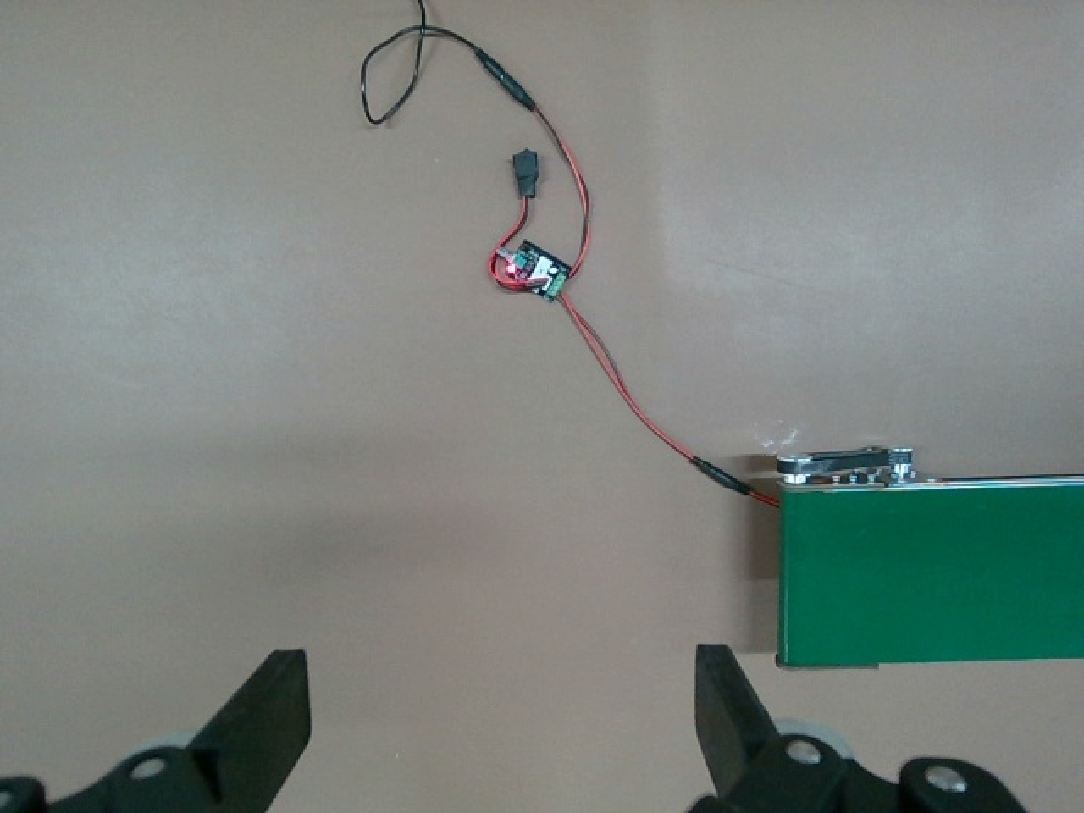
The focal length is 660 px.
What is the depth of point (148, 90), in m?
0.562
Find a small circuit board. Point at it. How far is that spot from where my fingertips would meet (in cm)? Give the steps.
Where the fingertips would meet: at (506, 662), depth ~ 16.4 cm
Small circuit board: at (539, 270), depth ~ 56.8 cm
Forward = object depth - fingertip depth = 56.8 - 16.4 = 40.4 cm
Right of the fingertips ~ 0.4 cm
Down from the fingertips ~ -18.6 cm
Total distance = sqrt(forward**2 + right**2 + down**2) = sqrt(40.4**2 + 0.4**2 + (-18.6)**2) = 44.5 cm
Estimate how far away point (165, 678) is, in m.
0.626
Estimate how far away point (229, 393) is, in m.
0.593
